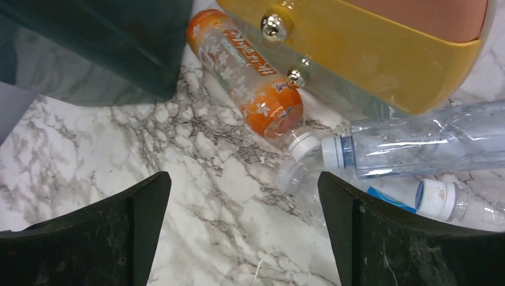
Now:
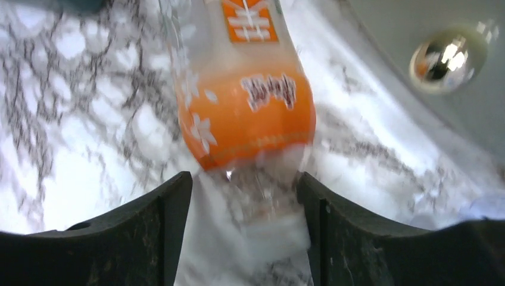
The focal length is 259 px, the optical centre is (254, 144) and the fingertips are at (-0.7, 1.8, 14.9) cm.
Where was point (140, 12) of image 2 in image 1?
[189, 92]
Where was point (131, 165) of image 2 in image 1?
[198, 162]
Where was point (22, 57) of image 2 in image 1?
[143, 127]
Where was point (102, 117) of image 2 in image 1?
[181, 144]
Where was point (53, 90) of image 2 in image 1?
[158, 138]
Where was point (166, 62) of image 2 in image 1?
[205, 111]
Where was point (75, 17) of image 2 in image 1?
[162, 103]
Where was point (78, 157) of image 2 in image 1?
[174, 165]
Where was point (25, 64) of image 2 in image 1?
[145, 130]
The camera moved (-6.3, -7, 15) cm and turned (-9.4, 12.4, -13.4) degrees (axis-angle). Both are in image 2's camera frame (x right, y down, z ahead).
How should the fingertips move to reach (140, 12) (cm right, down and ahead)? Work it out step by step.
Same point in image 1: (189, 92)
Lens distortion: small
Corrected for the turn = (189, 92) rotated by (9.4, -12.4, 13.4) degrees = (141, 17)
Shift in y = 17 − 12 = 5 px, too small to triangulate
Estimated depth ≈ 17.7 cm
Right of the camera = (x − centre x) × depth / focal length = (140 − 254) × 17.7 / 259 = -7.8 cm
Down from the camera = (y − centre y) × depth / focal length = (12 − 144) × 17.7 / 259 = -9.0 cm
From the fingertips = (right, down, depth) − fingertips = (-7.8, -9.0, 17.7) − (-0.7, 1.8, 14.9) = (-7.1, -10.8, 2.8) cm
Would the fingertips close on that exact spot? no
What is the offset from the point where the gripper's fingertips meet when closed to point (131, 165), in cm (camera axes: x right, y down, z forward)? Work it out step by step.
Same point in image 1: (198, 162)
Lens distortion: small
Corrected for the turn = (198, 162) rotated by (9.4, -12.4, 13.4) degrees = (137, 98)
Shift in y = 98 − 165 = -67 px
Pixels from centre = 98 − 144 = -46 px
Depth = (focal length × move down − pixels from centre × move ahead) / shift = (259 × (-7) − (-46) × 15) / (-67) = (-1813 − (-690)) / (-67) = -1123 / (-67) = 16.8 cm
Right of the camera = (x − centre x) × depth / focal length = (131 − 254) × 16.8 / 259 = -8.0 cm
Down from the camera = (y − centre y) × depth / focal length = (165 − 144) × 16.8 / 259 = 1.4 cm
From the fingertips = (right, down, depth) − fingertips = (-8.0, 1.4, 16.8) − (-0.7, 1.8, 14.9) = (-7.3, -0.4, 1.9) cm
Would the fingertips close on that exact spot? no
